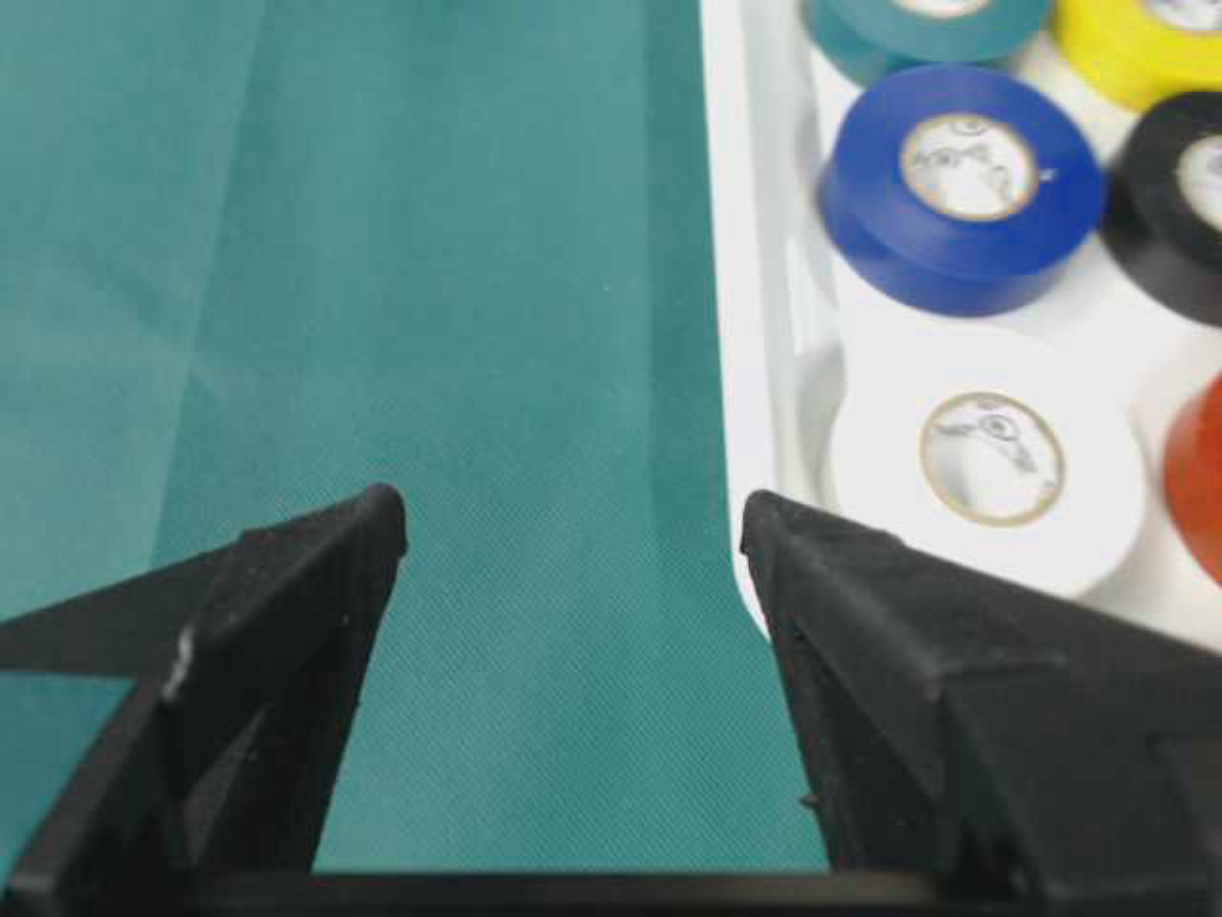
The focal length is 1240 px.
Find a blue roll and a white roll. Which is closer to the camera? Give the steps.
Blue roll: at (961, 190), depth ~ 36.5 cm
White roll: at (978, 447), depth ~ 32.4 cm
Comparison: 32.4 < 36.5
Closer to the camera: white roll
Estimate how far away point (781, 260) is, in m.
0.347
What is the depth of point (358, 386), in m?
0.324
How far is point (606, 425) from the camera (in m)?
0.325
